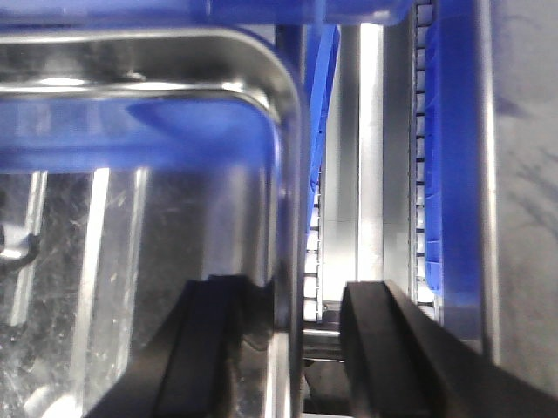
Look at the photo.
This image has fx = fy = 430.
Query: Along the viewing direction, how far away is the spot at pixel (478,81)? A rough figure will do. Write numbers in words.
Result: Four inches
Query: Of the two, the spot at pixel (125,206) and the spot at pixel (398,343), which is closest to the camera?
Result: The spot at pixel (398,343)
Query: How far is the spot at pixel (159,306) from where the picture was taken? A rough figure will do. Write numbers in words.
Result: Five inches
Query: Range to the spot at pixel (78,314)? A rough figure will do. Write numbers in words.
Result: Six inches
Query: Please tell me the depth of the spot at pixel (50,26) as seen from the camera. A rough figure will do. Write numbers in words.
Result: Five inches
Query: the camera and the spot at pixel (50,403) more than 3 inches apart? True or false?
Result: True
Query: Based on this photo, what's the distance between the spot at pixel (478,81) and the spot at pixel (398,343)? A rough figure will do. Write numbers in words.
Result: Three inches
